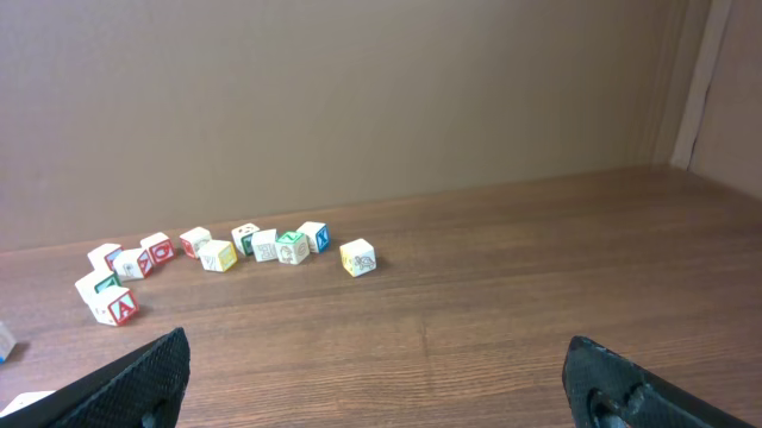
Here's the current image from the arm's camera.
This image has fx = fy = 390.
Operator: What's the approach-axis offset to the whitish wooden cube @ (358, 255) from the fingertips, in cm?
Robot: ~31.3 cm
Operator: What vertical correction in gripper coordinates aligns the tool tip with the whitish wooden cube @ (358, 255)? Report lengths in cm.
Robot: Down by 15.7 cm
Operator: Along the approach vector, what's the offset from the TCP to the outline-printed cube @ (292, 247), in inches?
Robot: ~13.7 in
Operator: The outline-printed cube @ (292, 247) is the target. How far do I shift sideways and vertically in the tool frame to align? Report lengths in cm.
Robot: Left by 10.8 cm; down by 16.8 cm
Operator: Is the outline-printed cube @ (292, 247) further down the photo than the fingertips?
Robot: No
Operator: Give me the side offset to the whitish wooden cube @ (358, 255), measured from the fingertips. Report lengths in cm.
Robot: Left by 2.3 cm
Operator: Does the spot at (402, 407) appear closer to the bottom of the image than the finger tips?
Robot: Yes
